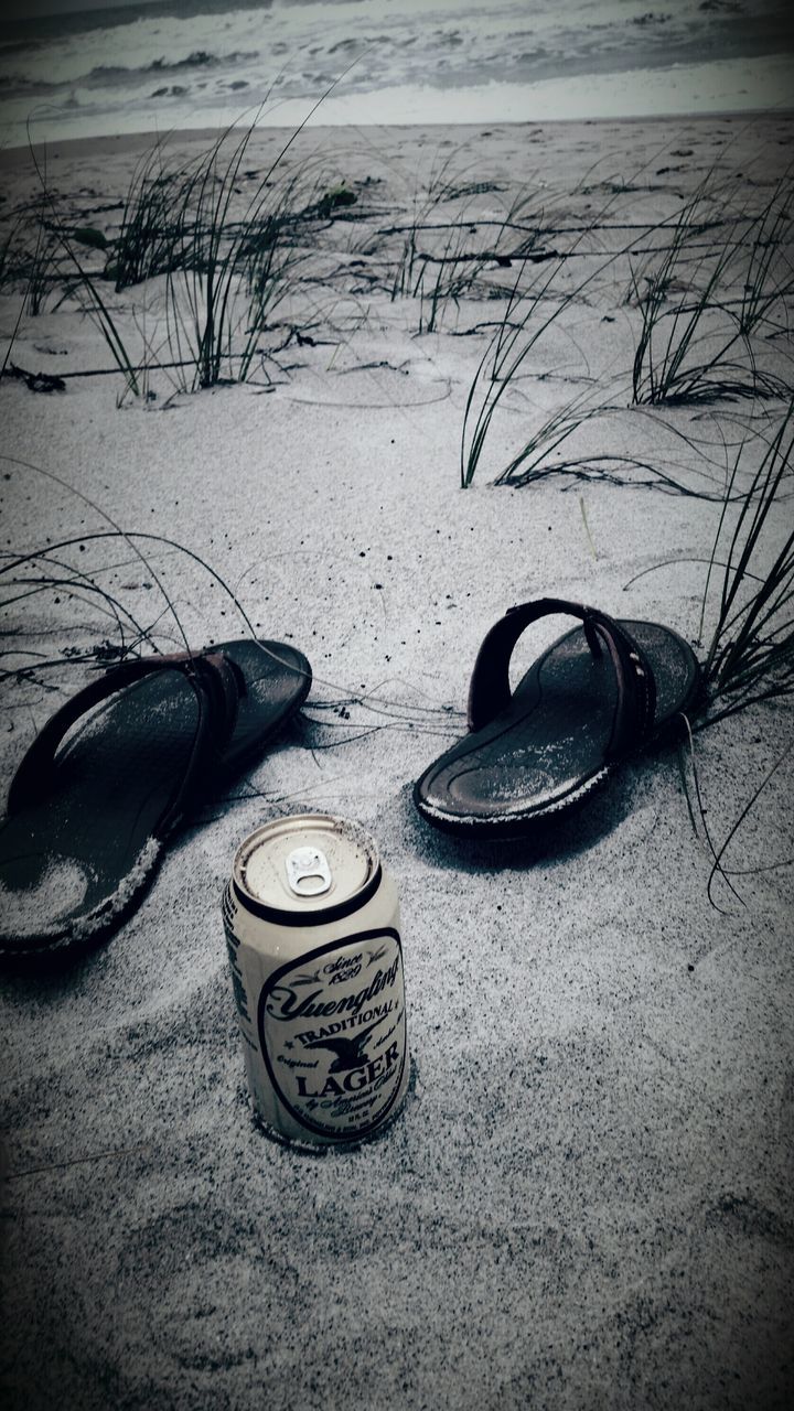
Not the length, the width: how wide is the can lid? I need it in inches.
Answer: 2.1 inches
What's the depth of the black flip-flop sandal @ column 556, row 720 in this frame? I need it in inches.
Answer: 22.0 inches
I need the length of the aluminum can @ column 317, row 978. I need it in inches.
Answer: 4.9 inches
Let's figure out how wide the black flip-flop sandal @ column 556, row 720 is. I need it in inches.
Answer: 4.2 inches
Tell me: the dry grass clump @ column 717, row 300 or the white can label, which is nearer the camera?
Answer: the white can label
